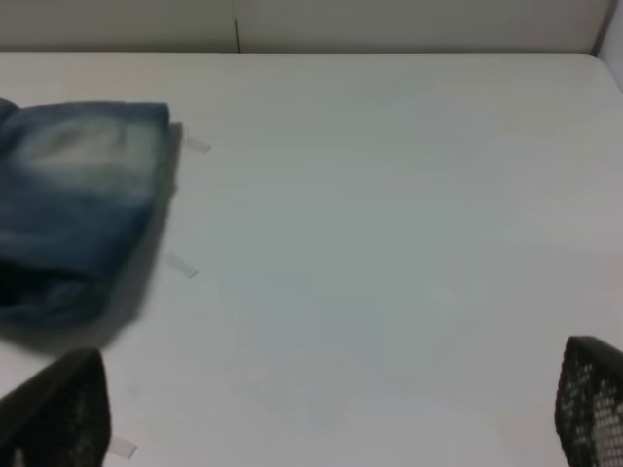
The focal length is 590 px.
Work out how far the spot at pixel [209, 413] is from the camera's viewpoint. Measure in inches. About 15 inches.
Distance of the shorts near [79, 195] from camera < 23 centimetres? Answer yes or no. no
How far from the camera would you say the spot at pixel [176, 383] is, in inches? Roughly 16 inches from the viewpoint.
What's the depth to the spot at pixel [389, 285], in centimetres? Roughly 46 centimetres.
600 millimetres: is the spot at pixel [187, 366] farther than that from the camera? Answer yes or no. no
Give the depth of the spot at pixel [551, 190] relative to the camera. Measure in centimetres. Roughly 53 centimetres from the viewpoint.
